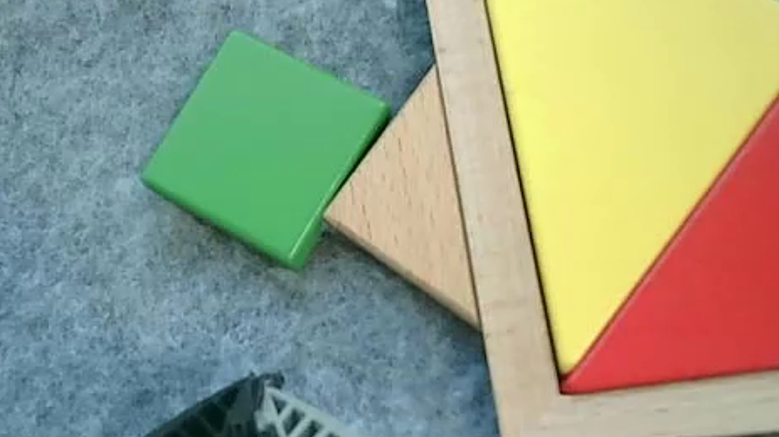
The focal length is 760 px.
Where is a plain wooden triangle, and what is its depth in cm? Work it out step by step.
Position in the image: (413, 204)
Edges: (325, 218), (456, 196)
Apparent size = √((456 − 325)² + (218 − 196)²) = 133 px
True size ≈ 2.4 cm
Distance = focal length × true size ÷ apparent size = 760 × 2.4 ÷ 133 = 13.7 cm
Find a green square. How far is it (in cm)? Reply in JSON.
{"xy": [264, 145], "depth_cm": 14.5}
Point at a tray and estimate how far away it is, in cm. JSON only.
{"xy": [480, 219], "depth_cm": 13.3}
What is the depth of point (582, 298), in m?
0.125
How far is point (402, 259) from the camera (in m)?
0.136
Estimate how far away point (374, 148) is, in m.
0.141
